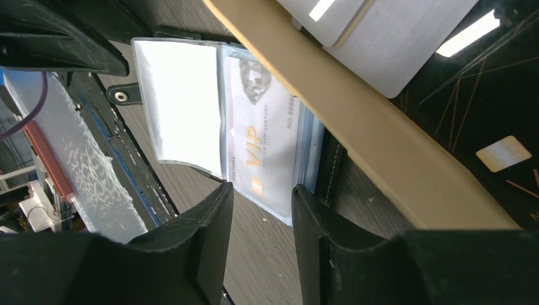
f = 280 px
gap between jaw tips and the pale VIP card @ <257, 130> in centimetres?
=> 3.3
